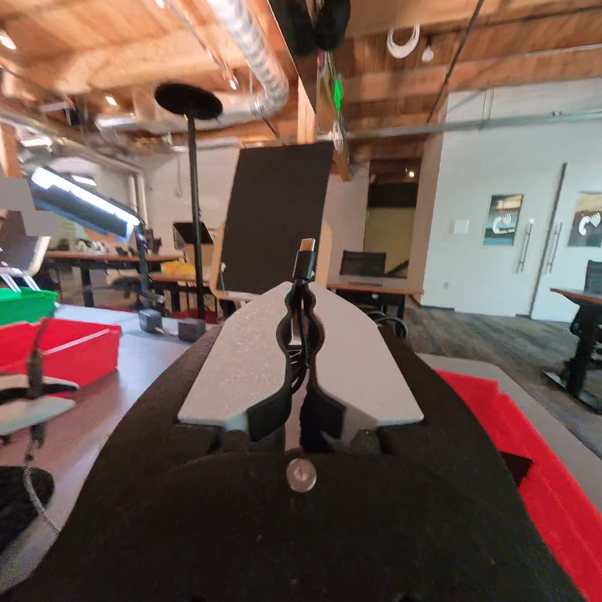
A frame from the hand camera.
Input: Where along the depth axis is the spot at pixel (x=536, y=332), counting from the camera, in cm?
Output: about 341 cm
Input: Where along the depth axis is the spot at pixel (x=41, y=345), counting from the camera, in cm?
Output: about 60 cm
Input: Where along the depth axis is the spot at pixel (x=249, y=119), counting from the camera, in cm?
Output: about 331 cm
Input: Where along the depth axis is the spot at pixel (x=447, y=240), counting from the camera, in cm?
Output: about 432 cm
